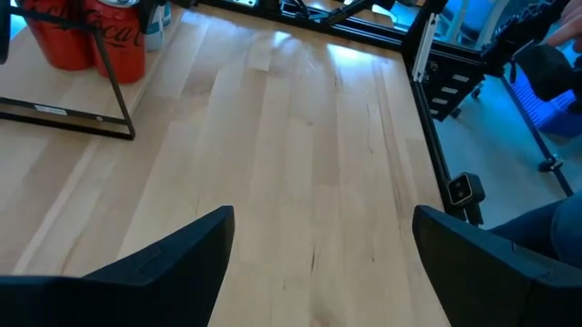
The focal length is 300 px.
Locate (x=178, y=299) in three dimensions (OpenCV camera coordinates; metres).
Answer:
(-0.027, 0.031, 0.068)

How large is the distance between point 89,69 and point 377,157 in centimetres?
47.8

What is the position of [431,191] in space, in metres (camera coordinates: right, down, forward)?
(0.241, 0.043, 0.513)

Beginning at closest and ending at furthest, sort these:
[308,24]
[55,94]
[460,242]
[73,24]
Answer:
[460,242] < [73,24] < [55,94] < [308,24]

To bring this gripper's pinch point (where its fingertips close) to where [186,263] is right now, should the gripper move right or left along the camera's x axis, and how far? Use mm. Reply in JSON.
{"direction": "left", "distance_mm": 36}

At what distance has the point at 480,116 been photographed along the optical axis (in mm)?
2172

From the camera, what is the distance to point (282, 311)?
0.352m

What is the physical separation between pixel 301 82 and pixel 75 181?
41.3 cm

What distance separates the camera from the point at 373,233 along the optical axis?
438 mm

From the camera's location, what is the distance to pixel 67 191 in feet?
1.214

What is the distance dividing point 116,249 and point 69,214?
0.247 ft

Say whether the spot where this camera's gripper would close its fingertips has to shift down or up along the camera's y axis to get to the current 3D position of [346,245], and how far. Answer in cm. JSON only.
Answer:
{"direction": "down", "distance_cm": 9.3}

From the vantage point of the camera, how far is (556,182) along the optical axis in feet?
6.446

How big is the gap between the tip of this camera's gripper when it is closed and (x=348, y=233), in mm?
337

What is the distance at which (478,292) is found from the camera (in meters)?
0.072

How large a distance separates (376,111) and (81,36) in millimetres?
499

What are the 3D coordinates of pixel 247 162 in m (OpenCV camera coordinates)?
(-0.071, -0.007, 0.458)

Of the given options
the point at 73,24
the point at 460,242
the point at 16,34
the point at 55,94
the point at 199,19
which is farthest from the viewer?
the point at 199,19

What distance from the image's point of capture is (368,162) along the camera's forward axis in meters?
0.516

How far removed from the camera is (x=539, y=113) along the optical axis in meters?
2.245

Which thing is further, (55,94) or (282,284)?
(55,94)

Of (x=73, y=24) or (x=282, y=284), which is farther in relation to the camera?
(x=282, y=284)

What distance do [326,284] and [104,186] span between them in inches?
12.51

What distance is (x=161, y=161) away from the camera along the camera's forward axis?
42.4 cm

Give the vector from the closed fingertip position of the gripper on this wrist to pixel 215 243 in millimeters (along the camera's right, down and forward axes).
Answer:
(-33, 4, -22)

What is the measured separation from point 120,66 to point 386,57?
0.579 metres

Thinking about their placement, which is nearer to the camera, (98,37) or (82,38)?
(98,37)
